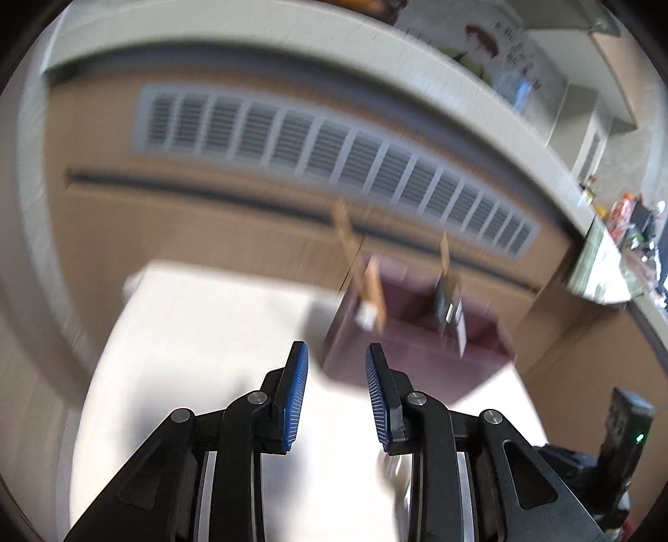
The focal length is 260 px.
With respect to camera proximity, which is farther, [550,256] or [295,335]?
[550,256]

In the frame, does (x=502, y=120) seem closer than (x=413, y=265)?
Yes

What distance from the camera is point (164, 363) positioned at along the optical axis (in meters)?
0.192

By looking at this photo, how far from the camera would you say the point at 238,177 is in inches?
9.48

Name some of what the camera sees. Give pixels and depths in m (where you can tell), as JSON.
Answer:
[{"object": "brown wall", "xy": [105, 216]}, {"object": "dark maroon holder", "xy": [417, 358], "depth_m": 0.197}, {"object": "long white louvred vent", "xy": [334, 149], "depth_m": 0.237}, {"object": "white counter", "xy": [201, 333], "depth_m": 0.234}, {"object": "green light", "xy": [639, 438]}]

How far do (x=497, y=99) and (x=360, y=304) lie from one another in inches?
10.55

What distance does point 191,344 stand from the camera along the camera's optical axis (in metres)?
0.220

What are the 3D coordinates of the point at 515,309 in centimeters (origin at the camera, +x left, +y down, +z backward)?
(-38.5, 6.1, -44.8)

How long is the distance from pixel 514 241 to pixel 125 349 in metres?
0.533

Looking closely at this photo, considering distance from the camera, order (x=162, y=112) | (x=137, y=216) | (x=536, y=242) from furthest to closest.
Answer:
(x=536, y=242) → (x=137, y=216) → (x=162, y=112)

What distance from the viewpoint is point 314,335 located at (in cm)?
28.8

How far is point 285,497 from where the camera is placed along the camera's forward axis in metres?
0.144

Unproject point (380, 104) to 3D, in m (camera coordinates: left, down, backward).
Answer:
(-0.045, -0.178, -0.211)

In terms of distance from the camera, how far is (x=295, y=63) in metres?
0.176

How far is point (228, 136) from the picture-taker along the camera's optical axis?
211 mm

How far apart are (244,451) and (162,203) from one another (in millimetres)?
291

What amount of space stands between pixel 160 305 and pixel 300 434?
19.9cm

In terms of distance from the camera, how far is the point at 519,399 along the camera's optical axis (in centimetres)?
30.7
